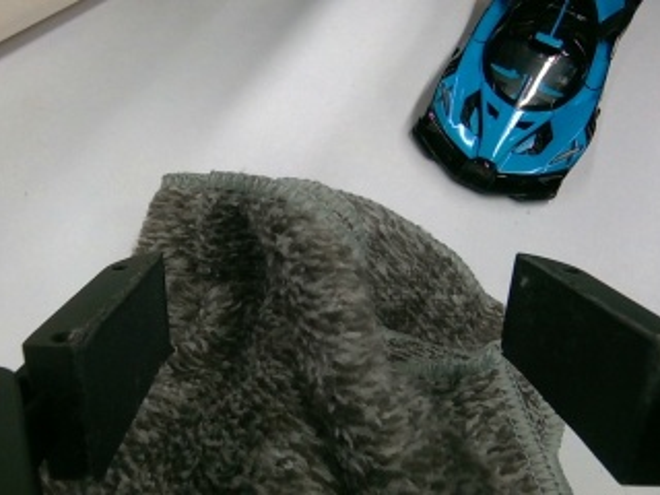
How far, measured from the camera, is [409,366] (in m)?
0.13

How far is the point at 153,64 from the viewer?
0.21 meters

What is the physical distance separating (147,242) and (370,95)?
12.8 cm

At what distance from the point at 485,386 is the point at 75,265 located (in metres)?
0.14

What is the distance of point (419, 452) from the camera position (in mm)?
87

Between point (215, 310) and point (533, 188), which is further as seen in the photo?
point (533, 188)

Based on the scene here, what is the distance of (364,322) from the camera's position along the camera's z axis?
0.09m

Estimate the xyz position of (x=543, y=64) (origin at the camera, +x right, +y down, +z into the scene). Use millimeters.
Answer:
(93, -80, 202)

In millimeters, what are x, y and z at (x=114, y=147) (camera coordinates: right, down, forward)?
(-92, -43, 185)

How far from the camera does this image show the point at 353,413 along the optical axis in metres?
0.09

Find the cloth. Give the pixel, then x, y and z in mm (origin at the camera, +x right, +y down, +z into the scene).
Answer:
(324, 341), at (-1, 19, 90)

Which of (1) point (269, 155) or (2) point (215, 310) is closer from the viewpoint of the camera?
(2) point (215, 310)

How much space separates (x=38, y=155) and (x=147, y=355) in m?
0.14

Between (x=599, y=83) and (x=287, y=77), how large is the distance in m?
0.14

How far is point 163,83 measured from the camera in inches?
8.04

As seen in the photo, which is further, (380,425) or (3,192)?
(3,192)

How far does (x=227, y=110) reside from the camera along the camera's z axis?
7.94 inches

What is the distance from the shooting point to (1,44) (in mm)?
201
